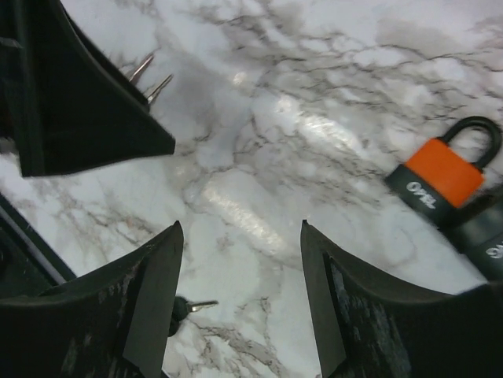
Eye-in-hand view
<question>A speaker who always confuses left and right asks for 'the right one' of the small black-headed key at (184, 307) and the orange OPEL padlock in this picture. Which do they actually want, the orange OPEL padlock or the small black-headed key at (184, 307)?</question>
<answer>the small black-headed key</answer>
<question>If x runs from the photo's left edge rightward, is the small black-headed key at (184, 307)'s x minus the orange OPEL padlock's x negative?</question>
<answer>yes</answer>
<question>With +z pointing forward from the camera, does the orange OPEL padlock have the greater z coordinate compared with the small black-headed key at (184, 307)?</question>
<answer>no</answer>
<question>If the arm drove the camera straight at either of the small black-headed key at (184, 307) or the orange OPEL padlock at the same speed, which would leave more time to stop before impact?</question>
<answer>the small black-headed key</answer>
